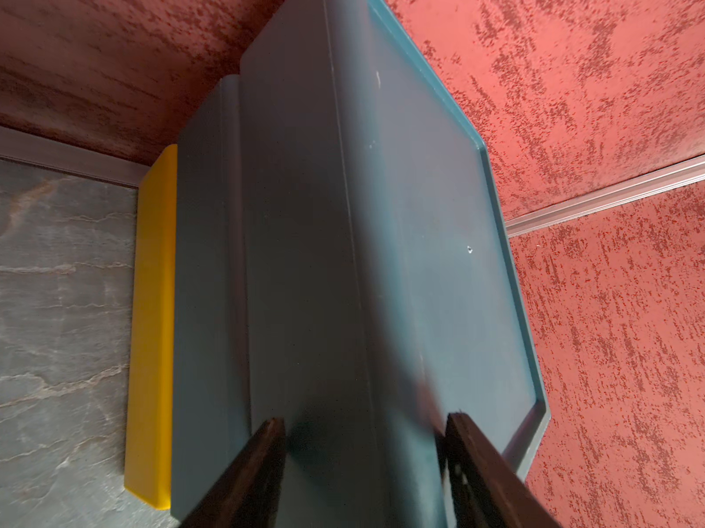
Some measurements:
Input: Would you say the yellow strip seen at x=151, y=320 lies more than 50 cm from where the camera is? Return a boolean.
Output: false
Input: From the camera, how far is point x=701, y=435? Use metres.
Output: 0.482 m
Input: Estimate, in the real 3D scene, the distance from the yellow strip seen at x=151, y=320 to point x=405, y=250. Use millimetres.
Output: 174 mm
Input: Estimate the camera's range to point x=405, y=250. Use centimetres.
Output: 9.5 cm
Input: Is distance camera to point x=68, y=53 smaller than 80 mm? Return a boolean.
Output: false
